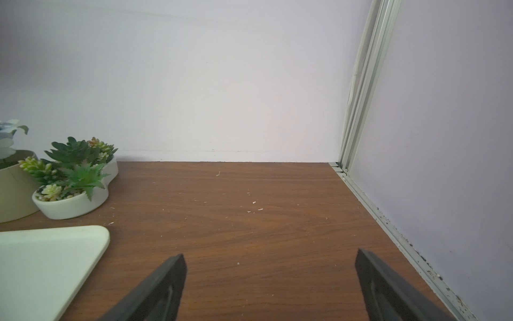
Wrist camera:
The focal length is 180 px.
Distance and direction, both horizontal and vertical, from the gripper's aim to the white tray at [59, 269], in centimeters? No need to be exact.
left: 25 centimeters / down: 12 centimeters
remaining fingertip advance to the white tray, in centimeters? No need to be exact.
~8 centimeters
